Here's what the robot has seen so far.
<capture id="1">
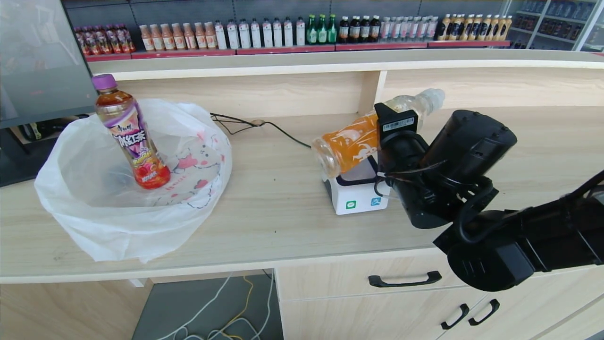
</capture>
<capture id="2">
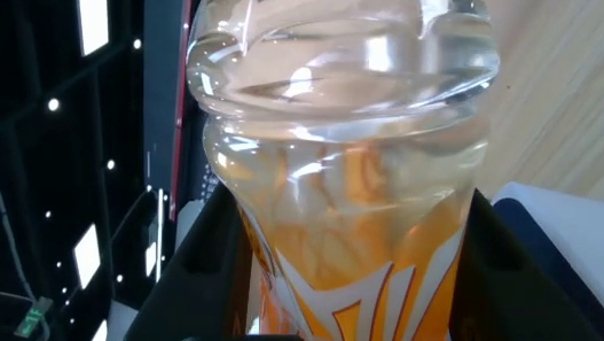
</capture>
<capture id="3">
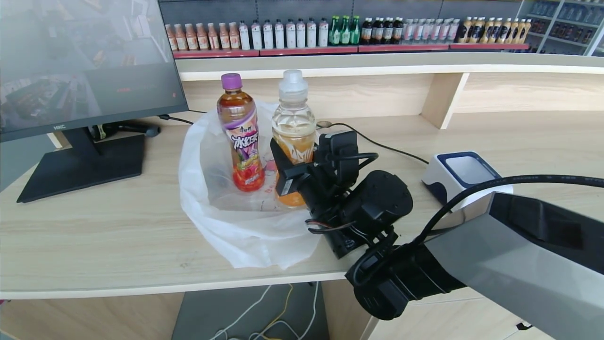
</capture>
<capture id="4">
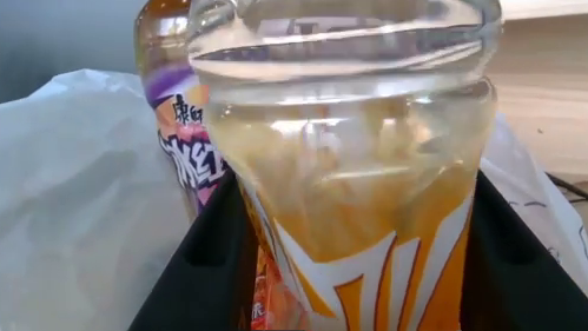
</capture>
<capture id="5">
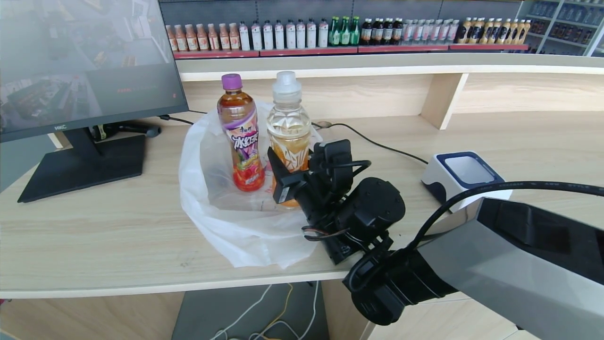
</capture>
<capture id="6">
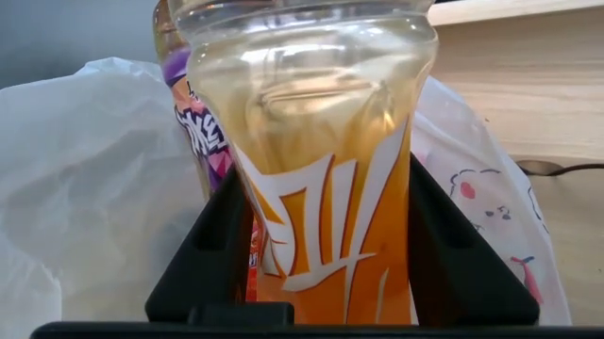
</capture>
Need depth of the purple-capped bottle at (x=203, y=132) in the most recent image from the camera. Looking through the camera, the purple-capped bottle at (x=203, y=132) in the most recent image is about 6.0 inches away.
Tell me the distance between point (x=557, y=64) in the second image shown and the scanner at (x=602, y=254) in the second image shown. As the crow flies, point (x=557, y=64) in the second image shown to the scanner at (x=602, y=254) in the second image shown is 7.3 inches.
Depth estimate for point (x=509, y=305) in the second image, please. Point (x=509, y=305) in the second image appears at a camera distance of 2.7 inches.
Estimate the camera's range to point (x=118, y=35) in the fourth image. Along the camera's viewing axis, point (x=118, y=35) in the fourth image is 16.1 inches out.
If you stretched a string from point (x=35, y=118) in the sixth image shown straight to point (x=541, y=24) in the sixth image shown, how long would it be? The straight-line distance between point (x=35, y=118) in the sixth image shown and point (x=541, y=24) in the sixth image shown is 17.3 inches.
